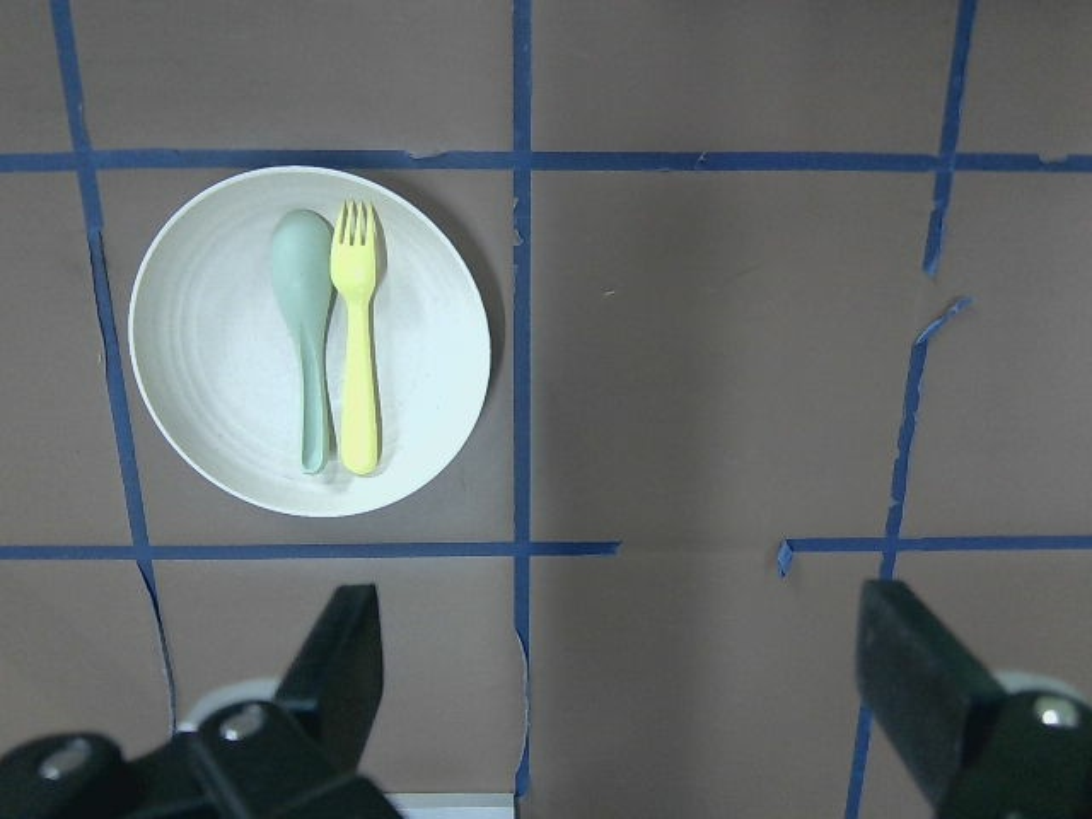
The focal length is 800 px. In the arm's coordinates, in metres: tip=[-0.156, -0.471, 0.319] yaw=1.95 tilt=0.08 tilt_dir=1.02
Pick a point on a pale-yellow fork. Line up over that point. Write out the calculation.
Pale-yellow fork: at (355, 359)
Where the gripper would land: (563, 324)
Error right in the image ≈ -0.120 m
Error up in the image ≈ -0.015 m
Image right, in the arm's axes = (cos(yaw), sin(yaw)) = (cos(1.95), sin(1.95)) = (-0.370, 0.929)
Image up, in the arm's axes = (-sin(yaw), cos(yaw)) = (-0.929, -0.370)
Move = error right × image right + error up × image up = -0.120 × (-0.370, 0.929) + (-0.015) × (-0.929, -0.370) = (0.058, -0.106) m
Goal = tip + move = (-0.156, -0.471) + (0.058, -0.106) = (-0.098, -0.577) m
Distance to move = √(0.058² + (-0.106)²) = 0.121 m
Lined up already (within 0.02 m)? 0.121 ≥ 0.02, so no
